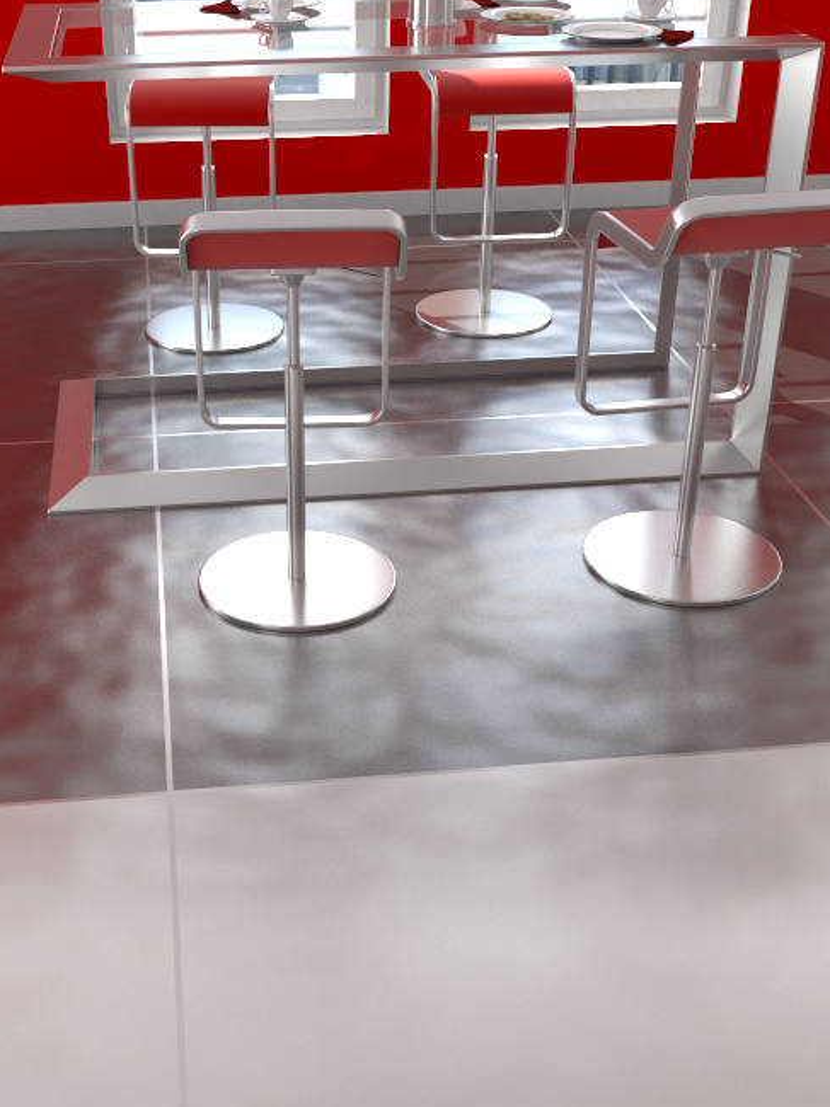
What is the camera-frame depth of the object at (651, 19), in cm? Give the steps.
Opposite edges: (622, 16), (674, 18)
Physical size parallel to the image plane ≈ 11.8 cm
Size in pixels = sqrt((674 - 622)^2 + (18 - 16)^2) = 52 px
Focal length ≈ 1510 px
Depth = focal length * physical size / size in pixels = 1510 * 11.8 / 52 = 342.7 cm
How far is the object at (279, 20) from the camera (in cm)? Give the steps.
Opposite edges: (252, 19), (308, 19)
Physical size parallel to the image plane ≈ 12.7 cm
Size in pixels = 308 - 252 = 56 px
Depth = focal length * physical size / size in pixels = 1510 * 12.7 / 56 = 342.4 cm
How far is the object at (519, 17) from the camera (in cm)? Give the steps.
Opposite edges: (481, 16), (566, 16)
Physical size parallel to the image plane ≈ 19.3 cm
Size in pixels = 566 - 481 = 85 px
Depth = focal length * physical size / size in pixels = 1510 * 19.3 / 85 = 342.9 cm
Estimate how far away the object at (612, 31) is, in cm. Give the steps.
Opposite edges: (563, 31), (661, 31)
Physical size parallel to the image plane ≈ 20.9 cm
Size in pixels = 661 - 563 = 98 px
Depth = focal length * physical size / size in pixels = 1510 * 20.9 / 98 = 322.0 cm
